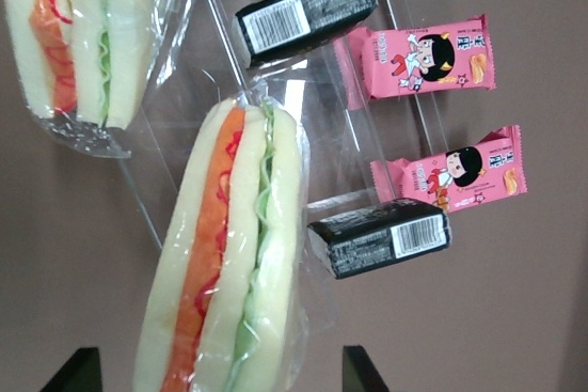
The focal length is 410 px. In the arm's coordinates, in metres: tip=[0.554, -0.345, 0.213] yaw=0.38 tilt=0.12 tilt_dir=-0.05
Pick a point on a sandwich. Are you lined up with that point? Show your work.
Sandwich: at (224, 295)
Going straight down, the gripper lands at: (225, 350)
Gap right in the image ≈ 0.001 m
Gap up in the image ≈ 0.023 m
Image right, in the arm's axes = (cos(yaw), sin(yaw)) = (cos(0.38), sin(0.38)) = (0.929, 0.371)
Image up, in the arm's axes = (-sin(yaw), cos(yaw)) = (-0.371, 0.929)
Move = gap right × image right + gap up × image up = 0.001 × (0.929, 0.371) + 0.023 × (-0.371, 0.929) = (-0.008, 0.022) m
Goal = tip + move = (0.554, -0.345) + (-0.008, 0.022) = (0.546, -0.323) m
Distance to move = √((-0.008)² + 0.022²) = 0.023 m
Lined up (within 0.02 m)? 0.023 ≥ 0.02, so no
